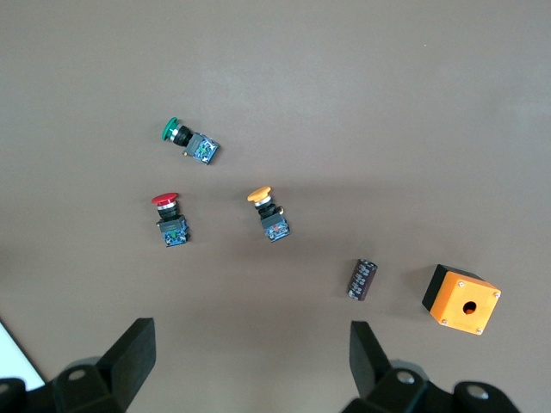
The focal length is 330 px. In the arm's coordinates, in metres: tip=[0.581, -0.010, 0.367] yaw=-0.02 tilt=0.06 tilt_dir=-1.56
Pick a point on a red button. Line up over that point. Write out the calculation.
Red button: at (164, 200)
Where the gripper would land: (267, 207)
Gap right in the image: about -0.153 m
Gap up in the image: about 0.014 m
Image right, in the arm's axes = (cos(yaw), sin(yaw)) = (cos(-0.02), sin(-0.02)) = (1.000, -0.020)
Image up, in the arm's axes = (-sin(yaw), cos(yaw)) = (0.020, 1.000)
Move = gap right * image right + gap up * image up = -0.153 * (1.000, -0.020) + 0.014 * (0.020, 1.000) = (-0.153, 0.017) m
New position = tip + move = (0.581, -0.010) + (-0.153, 0.017) = (0.428, 0.007) m
Distance to move = sqrt((-0.153)^2 + 0.017^2) = 0.154 m
Lined up to begin with (within 0.02 m)? 0.154 >= 0.02, so no
